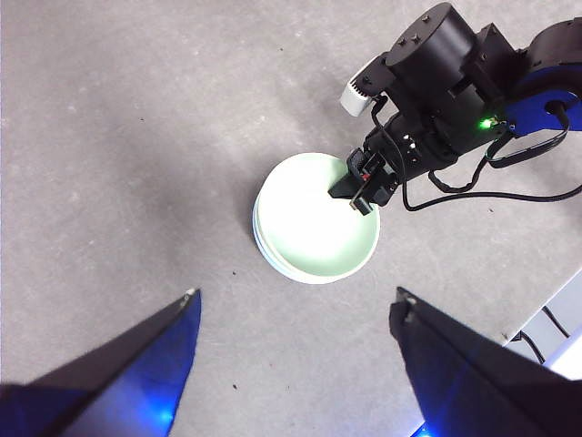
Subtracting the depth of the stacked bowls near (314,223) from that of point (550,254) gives 0.083 m.
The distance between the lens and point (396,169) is 0.398 m.
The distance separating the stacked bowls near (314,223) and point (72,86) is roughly 0.375 m.
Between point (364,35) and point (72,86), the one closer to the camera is point (72,86).
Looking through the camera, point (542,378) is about 0.078 m away.
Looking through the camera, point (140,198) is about 0.504 m away.
